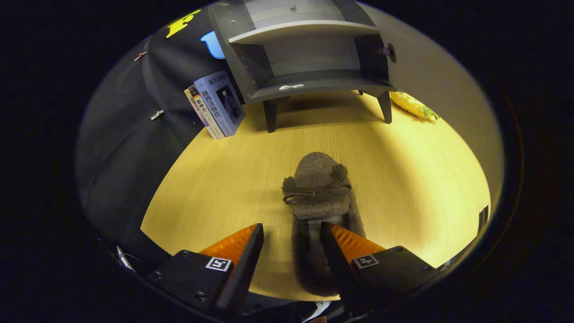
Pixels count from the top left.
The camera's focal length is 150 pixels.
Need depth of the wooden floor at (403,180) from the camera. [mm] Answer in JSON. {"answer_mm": 193}
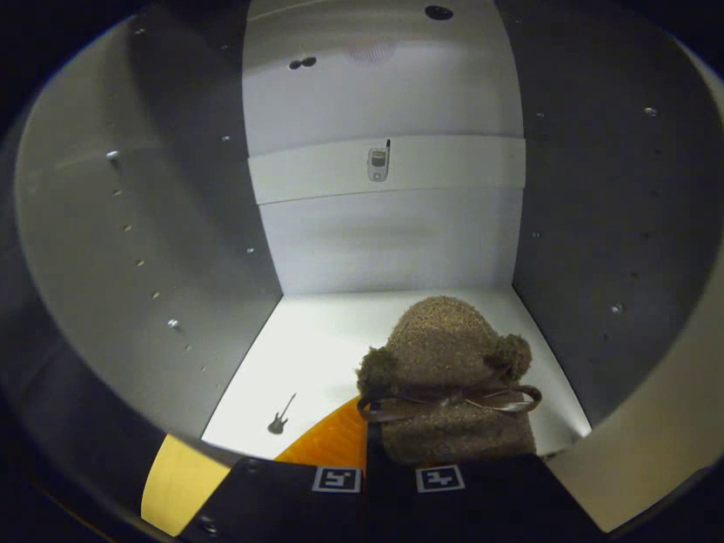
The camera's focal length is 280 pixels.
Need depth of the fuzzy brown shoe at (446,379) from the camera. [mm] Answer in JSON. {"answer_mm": 113}
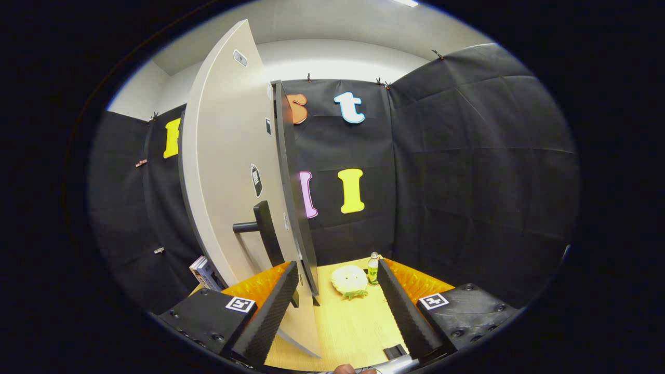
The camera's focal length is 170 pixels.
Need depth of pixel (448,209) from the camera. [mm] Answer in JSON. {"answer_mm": 716}
